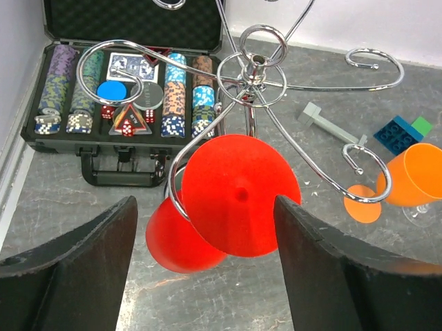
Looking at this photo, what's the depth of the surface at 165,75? 21.5 in
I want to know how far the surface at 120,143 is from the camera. 19.1 in
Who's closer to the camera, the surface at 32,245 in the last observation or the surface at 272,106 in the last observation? The surface at 32,245 in the last observation
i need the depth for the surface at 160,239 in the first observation 10.9 in
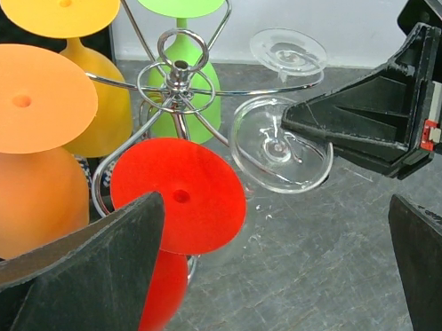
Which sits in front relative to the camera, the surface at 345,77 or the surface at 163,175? The surface at 163,175
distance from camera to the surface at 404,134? 8.9 in
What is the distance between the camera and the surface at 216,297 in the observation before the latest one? 18.2 in
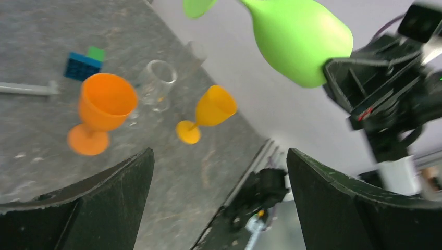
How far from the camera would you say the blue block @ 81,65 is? 19.2 in
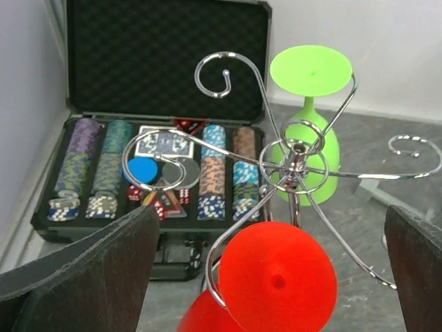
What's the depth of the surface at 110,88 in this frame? 27.0 in
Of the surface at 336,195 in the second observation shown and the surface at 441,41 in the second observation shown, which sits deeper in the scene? The surface at 336,195 in the second observation shown
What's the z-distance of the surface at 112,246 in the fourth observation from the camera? 4.4 in
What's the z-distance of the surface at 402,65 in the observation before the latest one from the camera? 10.1 in
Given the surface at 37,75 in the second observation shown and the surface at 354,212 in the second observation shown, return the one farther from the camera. The surface at 354,212 in the second observation shown
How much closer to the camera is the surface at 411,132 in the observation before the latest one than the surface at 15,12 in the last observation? 10.6 in
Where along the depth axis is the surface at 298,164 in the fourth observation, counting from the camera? 11.6 in
